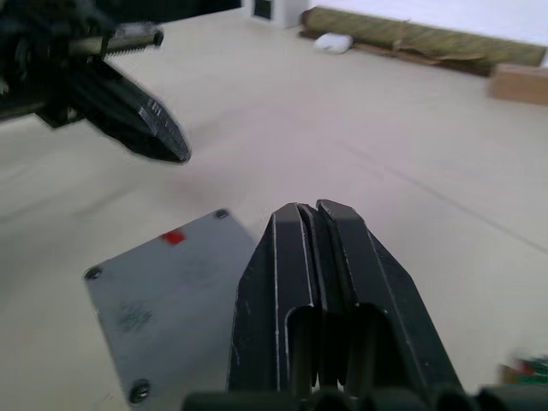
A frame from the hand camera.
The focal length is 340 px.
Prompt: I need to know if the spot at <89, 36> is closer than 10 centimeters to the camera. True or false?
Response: false

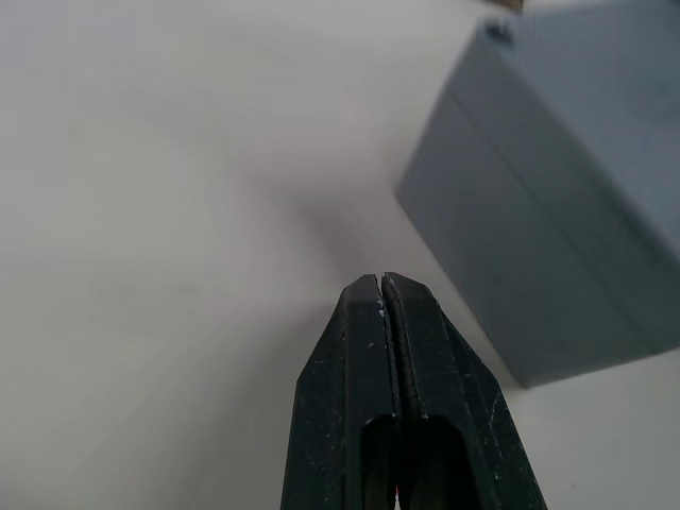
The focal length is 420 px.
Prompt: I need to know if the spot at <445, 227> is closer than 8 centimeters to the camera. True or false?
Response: false

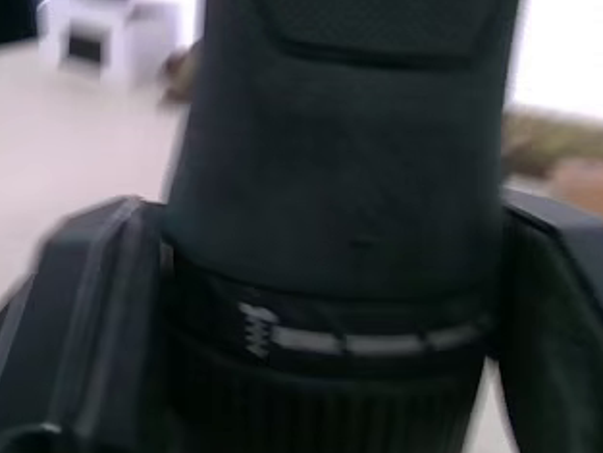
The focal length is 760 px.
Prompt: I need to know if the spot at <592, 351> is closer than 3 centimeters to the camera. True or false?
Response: false

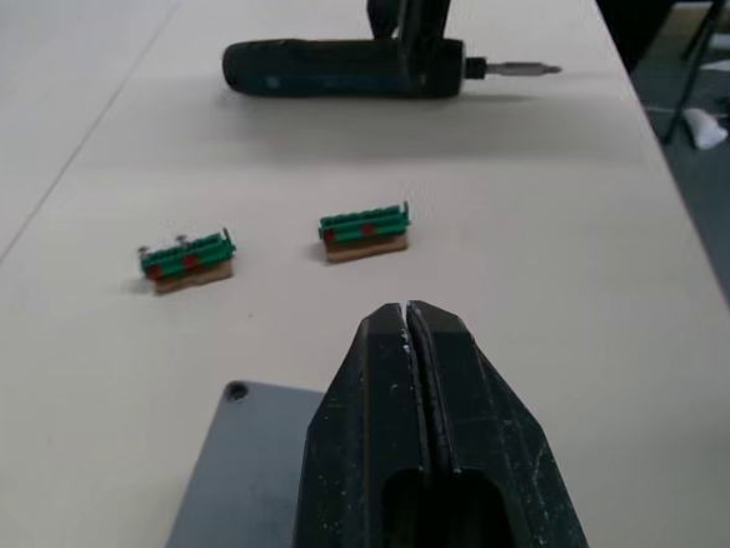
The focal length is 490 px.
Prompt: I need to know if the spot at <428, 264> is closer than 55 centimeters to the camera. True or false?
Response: true

